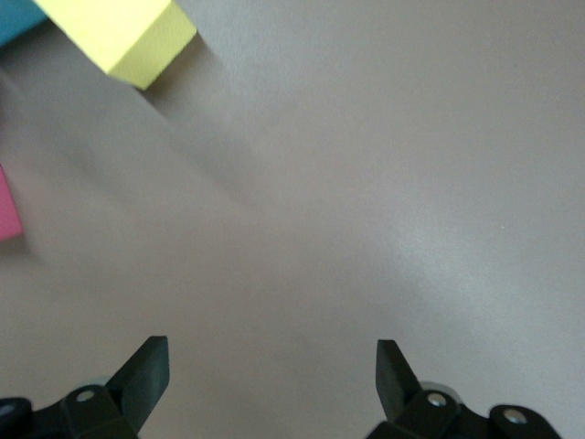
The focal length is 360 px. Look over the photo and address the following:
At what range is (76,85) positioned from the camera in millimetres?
269

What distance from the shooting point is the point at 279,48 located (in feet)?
0.875

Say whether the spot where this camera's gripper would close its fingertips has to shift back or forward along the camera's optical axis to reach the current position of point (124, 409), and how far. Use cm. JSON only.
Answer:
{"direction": "back", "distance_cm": 5.1}

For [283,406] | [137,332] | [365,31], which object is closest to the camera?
[365,31]

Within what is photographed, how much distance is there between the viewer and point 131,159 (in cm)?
28.1

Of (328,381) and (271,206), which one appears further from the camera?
(328,381)

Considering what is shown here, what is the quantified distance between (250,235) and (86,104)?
163mm

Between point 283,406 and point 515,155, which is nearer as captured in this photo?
point 515,155

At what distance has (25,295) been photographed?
0.304 metres

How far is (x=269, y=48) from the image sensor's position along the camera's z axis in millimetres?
266

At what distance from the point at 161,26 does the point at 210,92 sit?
6.2cm

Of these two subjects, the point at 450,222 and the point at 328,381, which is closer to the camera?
the point at 450,222

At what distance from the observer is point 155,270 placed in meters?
0.301

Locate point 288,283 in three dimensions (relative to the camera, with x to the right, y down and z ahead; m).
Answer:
(-0.006, 0.052, 0.307)

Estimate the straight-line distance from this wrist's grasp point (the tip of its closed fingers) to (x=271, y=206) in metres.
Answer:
0.149

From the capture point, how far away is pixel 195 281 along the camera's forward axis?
30.4cm

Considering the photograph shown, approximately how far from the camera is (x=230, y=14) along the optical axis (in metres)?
0.261

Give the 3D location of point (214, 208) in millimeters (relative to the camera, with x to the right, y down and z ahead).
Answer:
(-67, -13, 291)

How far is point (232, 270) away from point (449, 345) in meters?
0.210

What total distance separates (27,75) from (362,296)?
1.046 feet

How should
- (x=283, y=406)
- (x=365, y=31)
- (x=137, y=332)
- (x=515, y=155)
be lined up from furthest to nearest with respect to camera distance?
(x=283, y=406), (x=137, y=332), (x=515, y=155), (x=365, y=31)

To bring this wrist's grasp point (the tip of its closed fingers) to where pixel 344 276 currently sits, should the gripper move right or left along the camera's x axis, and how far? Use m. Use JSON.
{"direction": "right", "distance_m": 0.053}

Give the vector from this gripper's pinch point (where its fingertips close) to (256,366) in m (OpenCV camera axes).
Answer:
(-0.025, 0.069, 0.160)

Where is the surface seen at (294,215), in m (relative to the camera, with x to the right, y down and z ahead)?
(-0.001, -0.007, 0.294)

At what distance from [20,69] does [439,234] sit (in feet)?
1.164

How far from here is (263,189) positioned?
28.9cm

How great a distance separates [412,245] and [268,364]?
16.8 centimetres
